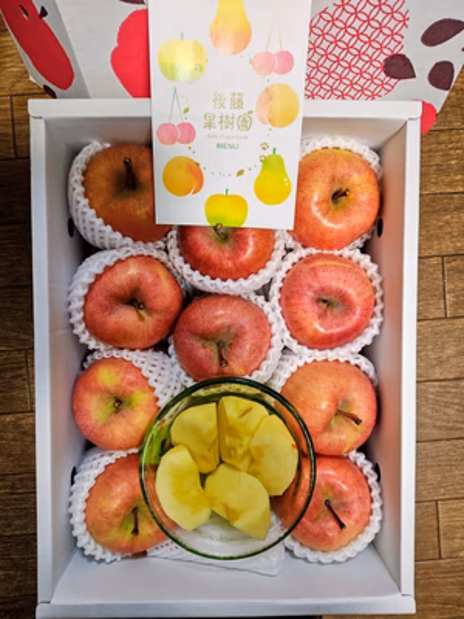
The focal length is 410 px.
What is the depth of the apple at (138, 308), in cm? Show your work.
Edges: (83, 302), (182, 302)
Physical size ≈ 8.3 cm
Size in the image = 182 − 83 = 99 px
Distance from the camera = focal length × physical size / size in the image = 410 × 8.3 / 99 = 34.4 cm
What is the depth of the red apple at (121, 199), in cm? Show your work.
Edges: (111, 144), (135, 241)
Physical size ≈ 8.3 cm
Size in the image = √((135 − 111)² + (241 − 144)²) = 100 px
Distance from the camera = focal length × physical size / size in the image = 410 × 8.3 / 100 = 34.0 cm
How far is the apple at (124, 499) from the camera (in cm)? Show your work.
Edges: (109, 463), (139, 554)
Physical size ≈ 8.1 cm
Size in the image = √((139 − 109)² + (554 − 463)²) = 96 px
Distance from the camera = focal length × physical size / size in the image = 410 × 8.1 / 96 = 34.6 cm
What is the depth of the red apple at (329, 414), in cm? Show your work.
Edges: (280, 392), (375, 392)
Physical size ≈ 8.1 cm
Size in the image = 375 − 280 = 95 px
Distance from the camera = focal length × physical size / size in the image = 410 × 8.1 / 95 = 35.0 cm
